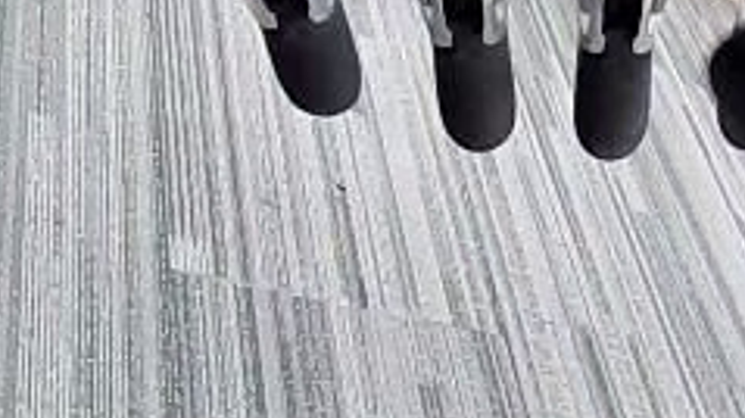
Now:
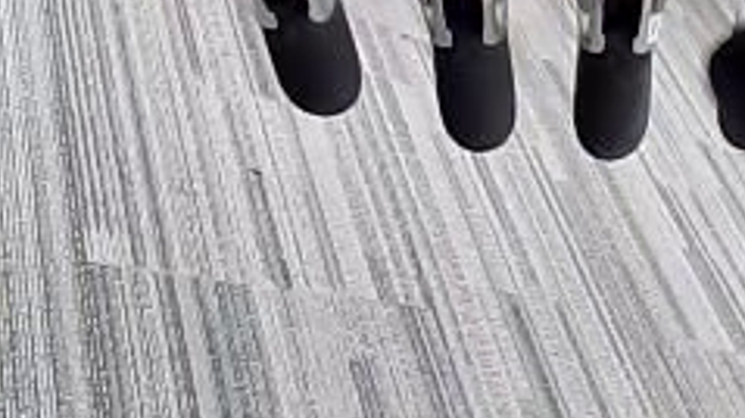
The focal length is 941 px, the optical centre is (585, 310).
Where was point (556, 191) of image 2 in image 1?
[635, 222]
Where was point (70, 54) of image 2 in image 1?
[168, 60]
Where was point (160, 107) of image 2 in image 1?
[251, 117]
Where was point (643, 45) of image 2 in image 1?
on the gripper
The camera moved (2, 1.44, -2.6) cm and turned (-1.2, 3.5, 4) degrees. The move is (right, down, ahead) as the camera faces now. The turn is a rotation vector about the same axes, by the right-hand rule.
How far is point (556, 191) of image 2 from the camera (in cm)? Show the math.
Same point in image 1: (635, 222)
Lens distortion: small
Corrected for the turn = (635, 222) rotated by (1.2, -3.5, -4) degrees = (571, 201)
Disparity in x = 571 - 556 = 15 px
Pixels from centre = 571 - 585 = -14 px
Depth = (focal length × move right - pixels from centre × move ahead) / disparity = (941 × 2 - (-14) × (-2.6)) / 15 = (1882 - 36.4) / 15 = 1845.6 / 15 = 123.0 cm
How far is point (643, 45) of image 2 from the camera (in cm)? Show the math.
Same point in image 1: it moves with the camera, so can't triangulate
Depth ≈ 17.0 cm
